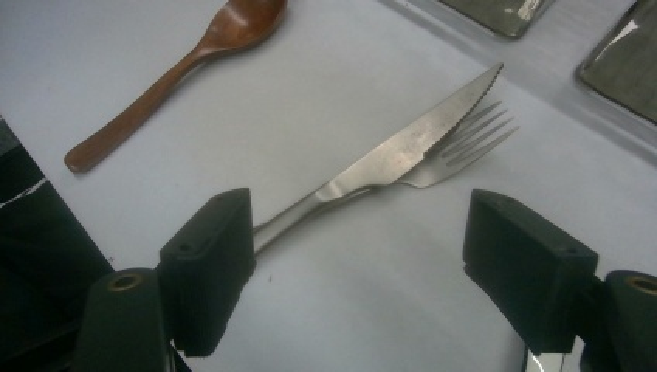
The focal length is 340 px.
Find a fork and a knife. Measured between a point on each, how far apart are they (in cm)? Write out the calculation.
Fork: pixel (468, 143), depth ≈ 19.2 cm
Knife: pixel (392, 158), depth ≈ 18.0 cm
Offset in the image plane ≈ 4.7 cm
Depth offset = 19.2 - 18.0 = 1.2 cm
Straight-line distance = √(offset in the image plane² + depth offset²) = √(4.7² + 1.2²) = 4.9 cm
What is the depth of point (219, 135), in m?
0.210
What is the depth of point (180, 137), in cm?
21.2
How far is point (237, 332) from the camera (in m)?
0.170
